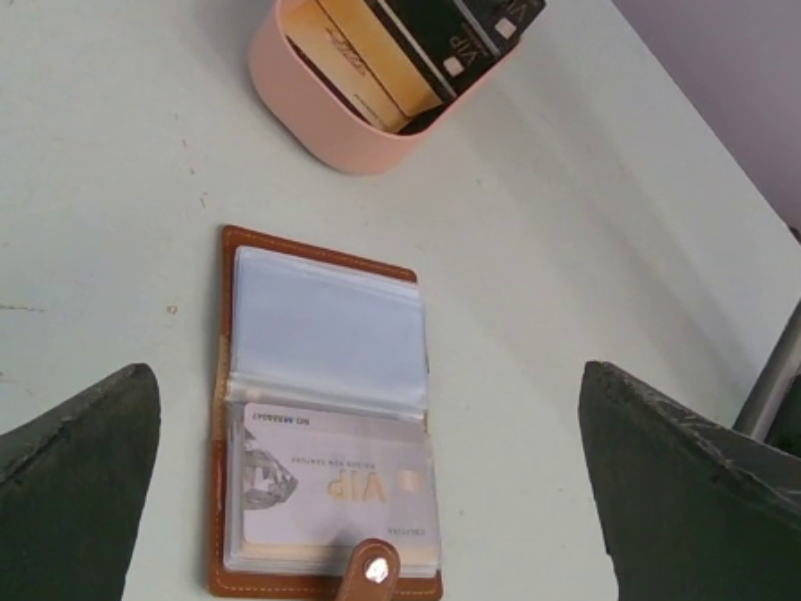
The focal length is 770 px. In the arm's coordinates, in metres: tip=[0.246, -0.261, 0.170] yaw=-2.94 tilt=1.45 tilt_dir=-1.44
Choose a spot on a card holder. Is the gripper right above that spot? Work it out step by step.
Card holder: pixel (285, 372)
Where the gripper would land: (130, 547)
Offset right in the image ≈ 0.049 m
Offset up in the image ≈ 0.074 m
Image right, in the arm's axes = (cos(yaw), sin(yaw)) = (cos(-2.94), sin(-2.94)) = (-0.980, -0.200)
Image up, in the arm's axes = (-sin(yaw), cos(yaw)) = (0.200, -0.980)
Move = offset right × image right + offset up × image up = 0.049 × (-0.980, -0.200) + 0.074 × (0.200, -0.980) = (-0.033, -0.082) m
Target = tip + move = (0.246, -0.261) + (-0.033, -0.082) = (0.213, -0.343) m
Length of the move = √((-0.033)² + (-0.082)²) = 0.088 m
Lined up (within 0.02 m)? 0.088 ≥ 0.02, so no
